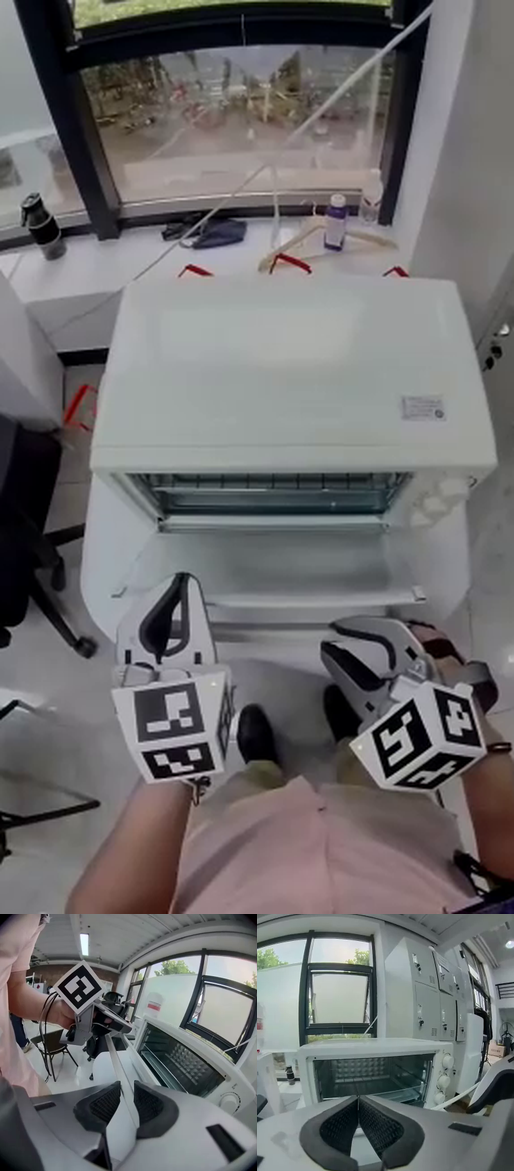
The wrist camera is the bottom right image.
* **range to the open oven at (375, 1069):** 48.5 cm
* **the surface at (347, 1026) farther than the surface at (399, 1066) by:** 73.3 cm
* **the surface at (410, 979) distance from lens:** 72.1 cm
* **viewer distance to the surface at (333, 1121):** 5.4 cm
* **depth to the surface at (432, 1037):** 85.0 cm
